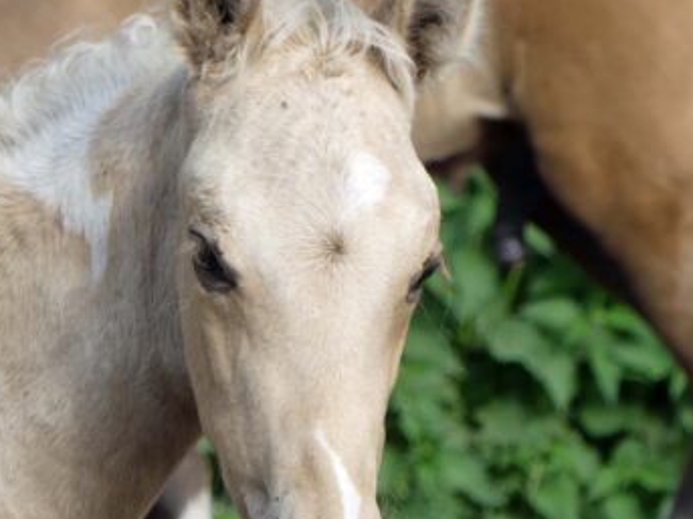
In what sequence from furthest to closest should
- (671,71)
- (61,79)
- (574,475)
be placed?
(574,475), (671,71), (61,79)

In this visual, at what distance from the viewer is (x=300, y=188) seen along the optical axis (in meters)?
4.42

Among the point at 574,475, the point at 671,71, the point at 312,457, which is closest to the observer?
the point at 312,457

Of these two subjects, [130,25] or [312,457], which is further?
[130,25]

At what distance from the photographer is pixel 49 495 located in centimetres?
489

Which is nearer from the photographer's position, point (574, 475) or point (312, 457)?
point (312, 457)

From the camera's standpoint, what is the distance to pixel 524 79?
26.4ft

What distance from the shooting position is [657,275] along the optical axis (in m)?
7.94

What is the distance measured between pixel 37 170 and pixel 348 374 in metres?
0.77

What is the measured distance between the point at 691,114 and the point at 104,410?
3.21 m

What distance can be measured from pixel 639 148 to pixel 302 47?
3306mm

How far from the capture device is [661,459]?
9.65 meters

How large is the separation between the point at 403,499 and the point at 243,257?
518 cm

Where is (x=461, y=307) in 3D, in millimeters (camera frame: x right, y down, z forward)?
(273, 115, 9538)

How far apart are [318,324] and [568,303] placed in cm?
509

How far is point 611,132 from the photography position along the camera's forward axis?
7971 millimetres

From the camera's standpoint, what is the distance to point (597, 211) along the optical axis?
8.02 meters

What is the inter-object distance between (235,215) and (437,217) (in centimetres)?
28

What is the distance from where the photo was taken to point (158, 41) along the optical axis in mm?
5108

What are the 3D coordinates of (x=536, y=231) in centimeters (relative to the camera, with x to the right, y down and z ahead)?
(45, -7, 957)

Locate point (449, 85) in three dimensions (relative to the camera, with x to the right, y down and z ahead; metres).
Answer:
(0.20, -0.34, 7.97)

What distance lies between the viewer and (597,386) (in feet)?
31.8

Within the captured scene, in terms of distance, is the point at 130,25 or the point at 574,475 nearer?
the point at 130,25
